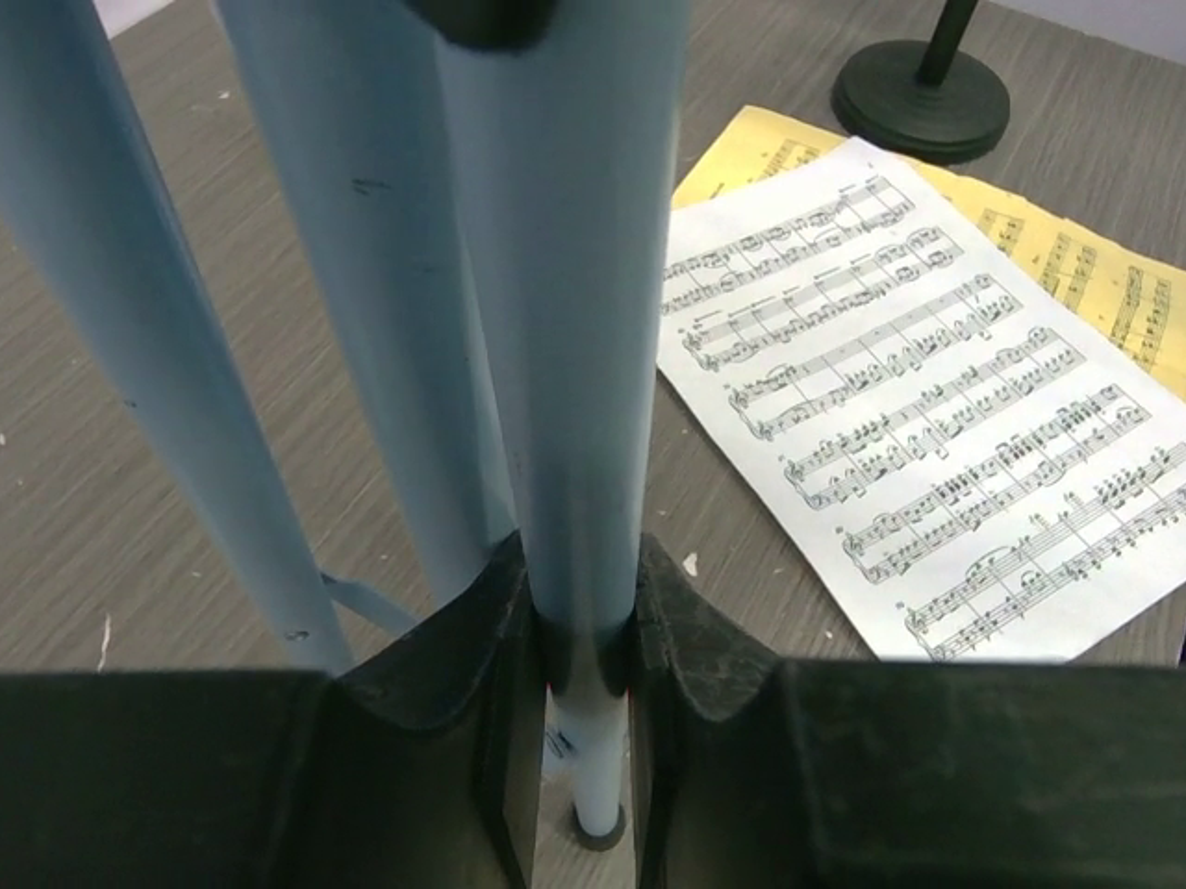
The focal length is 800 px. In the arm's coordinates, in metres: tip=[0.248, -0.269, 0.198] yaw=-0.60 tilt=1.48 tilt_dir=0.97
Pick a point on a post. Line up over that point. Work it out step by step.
Post: pixel (10, 63)
Spot straight below the gripper: (588, 771)
Offset right in the picture ≈ -0.041 m
Offset up in the picture ≈ -0.015 m, after correcting for the viewing angle (in raw pixels, the point is above the landing spot)
Picture right, in the arm's axes = (cos(yaw), sin(yaw)) = (cos(-0.60), sin(-0.60)) = (0.825, -0.565)
Picture up, in the arm's axes = (-sin(yaw), cos(yaw)) = (0.565, 0.825)
Move = offset right × picture right + offset up × picture up = -0.041 × (0.825, -0.565) + (-0.015) × (0.565, 0.825) = (-0.042, 0.011) m
New position = tip + move = (0.248, -0.269) + (-0.042, 0.011) = (0.206, -0.258) m
Distance to move = √((-0.042)² + 0.011²) = 0.043 m
Lined up already (within 0.02 m)? 0.043 ≥ 0.02, so no
